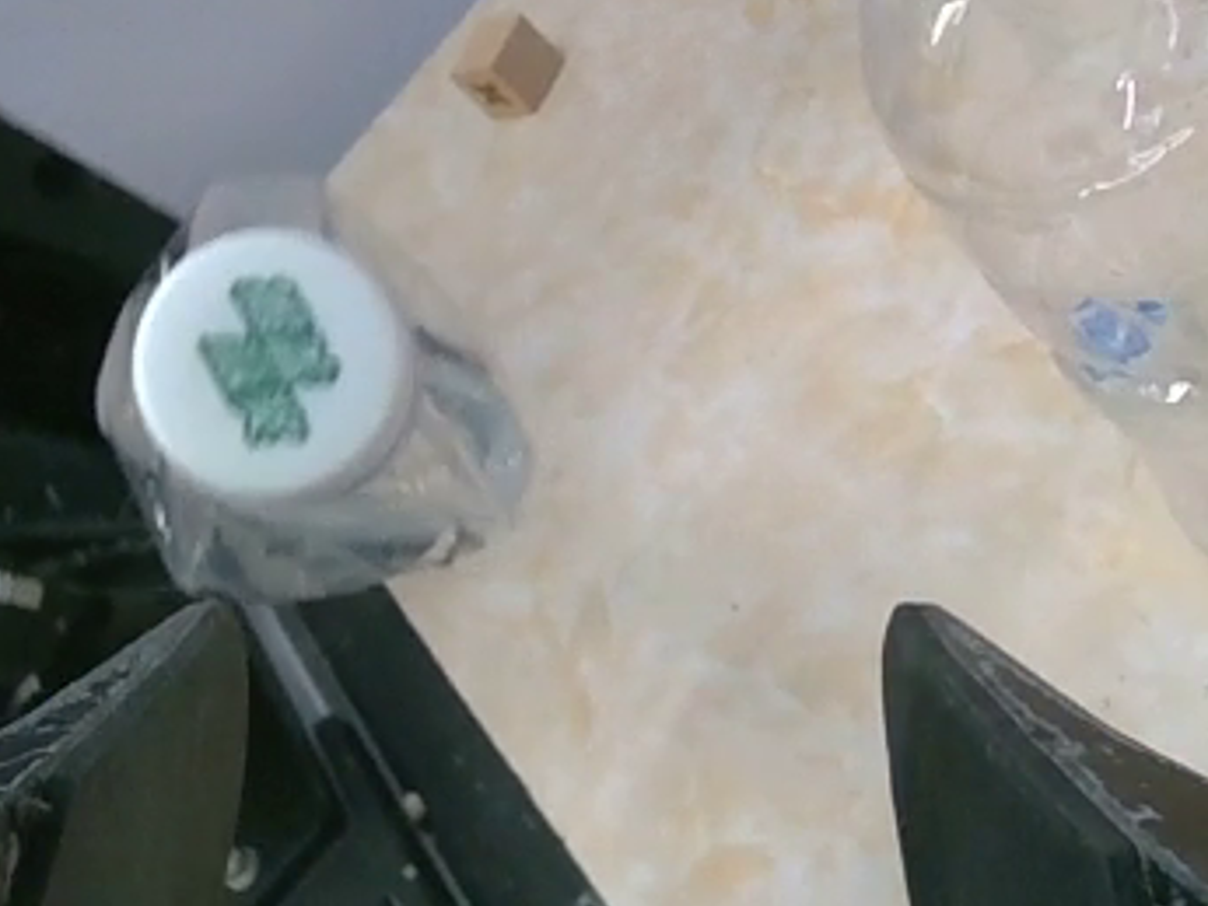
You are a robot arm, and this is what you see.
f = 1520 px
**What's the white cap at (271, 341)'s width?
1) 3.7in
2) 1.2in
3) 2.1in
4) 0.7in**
2

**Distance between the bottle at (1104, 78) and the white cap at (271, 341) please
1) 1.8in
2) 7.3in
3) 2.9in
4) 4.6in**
4

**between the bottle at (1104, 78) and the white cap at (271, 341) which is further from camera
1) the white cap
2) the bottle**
2

